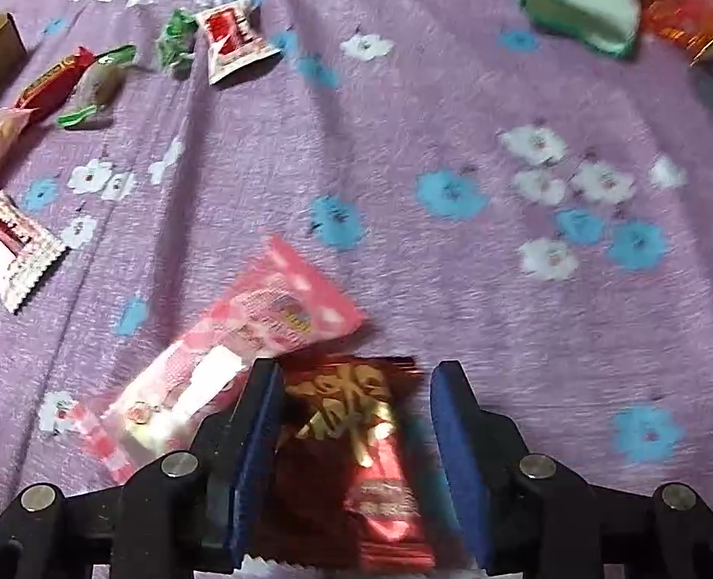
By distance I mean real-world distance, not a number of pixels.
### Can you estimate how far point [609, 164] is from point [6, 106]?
Roughly 35.6 centimeters in a straight line.

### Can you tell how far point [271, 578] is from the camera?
Approximately 12.0 centimeters.

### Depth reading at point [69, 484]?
It's about 13.4 centimeters away.

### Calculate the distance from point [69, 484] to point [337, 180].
Roughly 15.3 centimeters.

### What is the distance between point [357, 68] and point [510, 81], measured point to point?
Looks like 7.7 centimeters.

